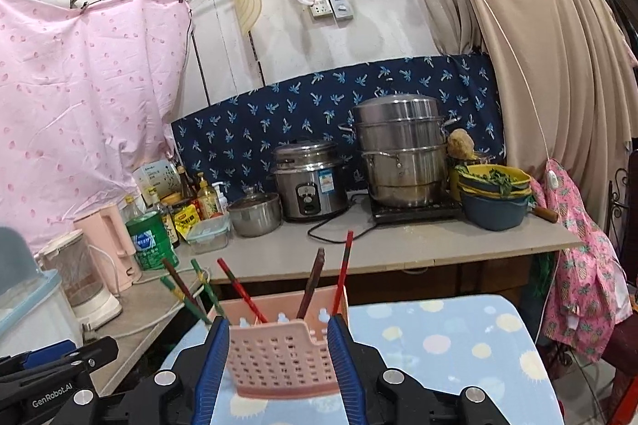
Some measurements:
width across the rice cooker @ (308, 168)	23 centimeters
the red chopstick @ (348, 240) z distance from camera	36 centimeters
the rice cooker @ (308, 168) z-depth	87 centimeters
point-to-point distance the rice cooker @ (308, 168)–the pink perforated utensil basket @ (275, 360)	66 centimeters
